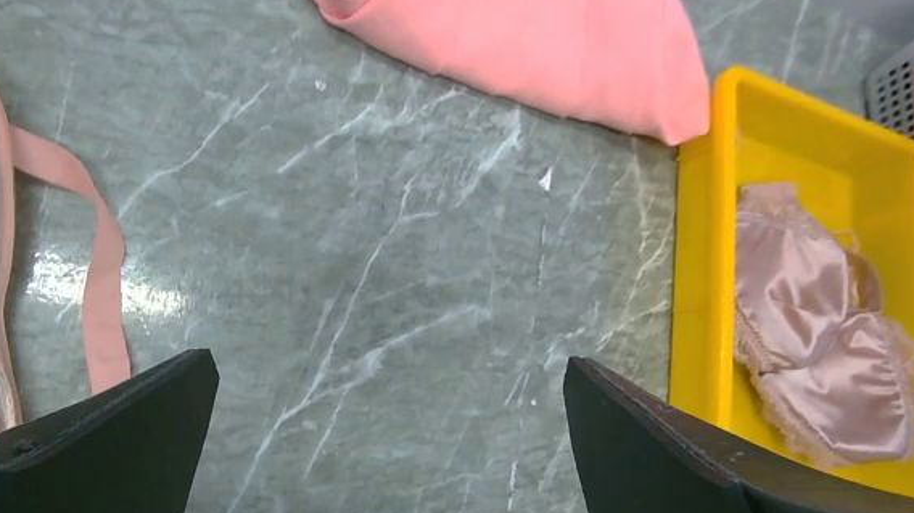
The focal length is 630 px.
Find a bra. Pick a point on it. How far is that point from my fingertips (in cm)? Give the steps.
Where the fingertips would meet: pixel (387, 368), depth ~ 14.9 cm
Bra: pixel (835, 369), depth ~ 50.9 cm
Forward = object depth - fingertip depth = 50.9 - 14.9 = 36.0 cm
Right of the fingertips ~ 35.1 cm
Down from the fingertips ~ 4.4 cm
Straight-line distance = sqrt(forward**2 + right**2 + down**2) = sqrt(36.0**2 + 35.1**2 + 4.4**2) = 50.5 cm
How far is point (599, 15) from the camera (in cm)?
45.2
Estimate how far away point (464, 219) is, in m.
0.43
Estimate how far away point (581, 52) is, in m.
0.45
